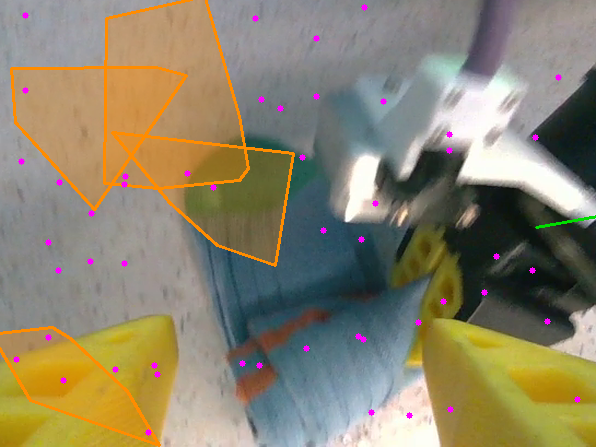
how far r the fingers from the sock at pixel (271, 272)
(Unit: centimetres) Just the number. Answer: 11.1
